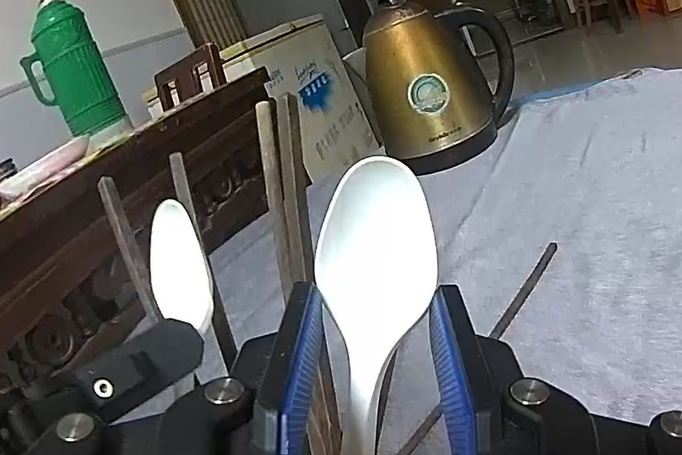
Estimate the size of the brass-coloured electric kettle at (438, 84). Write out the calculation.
Actual size ≈ 20.5 cm
Edges: (438, 13), (438, 169)
Apparent size = 169 - 13 = 156 px
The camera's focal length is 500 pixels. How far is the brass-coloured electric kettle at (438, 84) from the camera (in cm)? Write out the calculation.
Depth = focal length * actual size / apparent size = 500 * 20.5 / 156 = 65.7 cm
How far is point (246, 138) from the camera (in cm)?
92.5
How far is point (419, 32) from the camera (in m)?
0.613
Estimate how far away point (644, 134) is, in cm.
48.4
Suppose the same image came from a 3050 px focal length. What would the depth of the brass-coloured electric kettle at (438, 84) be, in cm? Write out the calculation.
Depth = focal length * actual size / apparent size = 3050 * 20.5 / 156 = 400.8 cm
